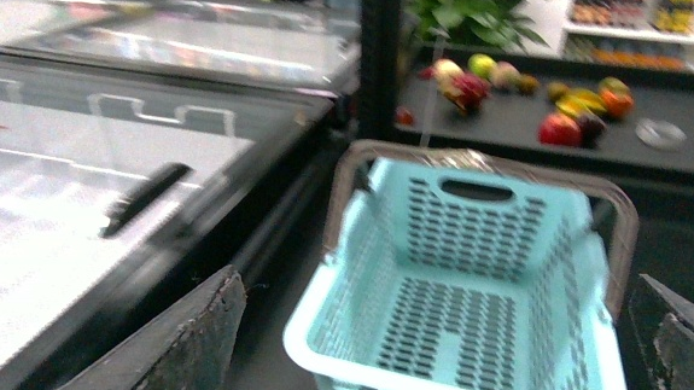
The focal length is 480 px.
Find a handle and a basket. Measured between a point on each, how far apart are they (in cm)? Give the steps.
Handle: pixel (129, 204), depth ~ 62.3 cm
Basket: pixel (452, 325), depth ~ 70.3 cm
Offset across the image ~ 46.5 cm
Depth offset = 70.3 - 62.3 = 8.0 cm
Total distance = sqrt(offset across the image**2 + depth offset**2) = sqrt(46.5**2 + 8.0**2) = 47.2 cm
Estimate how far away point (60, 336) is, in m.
0.46
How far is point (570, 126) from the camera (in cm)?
117.5
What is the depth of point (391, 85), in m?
1.02
